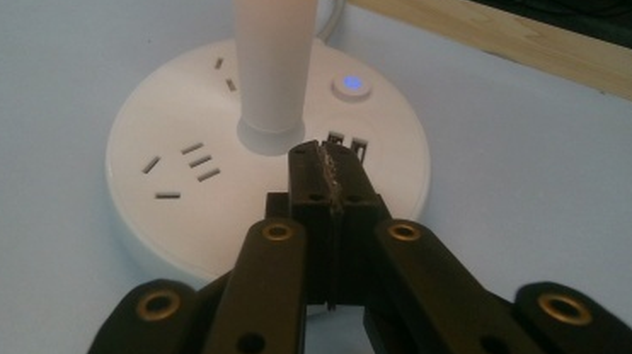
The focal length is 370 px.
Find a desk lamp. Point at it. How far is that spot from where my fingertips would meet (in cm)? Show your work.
Where the fingertips would meet: pixel (311, 176), depth ~ 11.2 cm
Desk lamp: pixel (263, 91), depth ~ 9.1 cm
Ahead = object depth - fingertip depth = 9.1 - 11.2 = -2.1 cm
Right of the fingertips ~ -1.3 cm
Down from the fingertips ~ -2.2 cm
Straight-line distance = sqrt(ahead**2 + right**2 + down**2) = sqrt((-2.1)**2 + (-1.3)**2 + (-2.2)**2) = 3.3 cm
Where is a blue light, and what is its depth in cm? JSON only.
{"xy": [351, 82], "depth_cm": 14.9}
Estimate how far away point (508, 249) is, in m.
0.14
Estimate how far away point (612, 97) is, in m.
0.20
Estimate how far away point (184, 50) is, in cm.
20.7
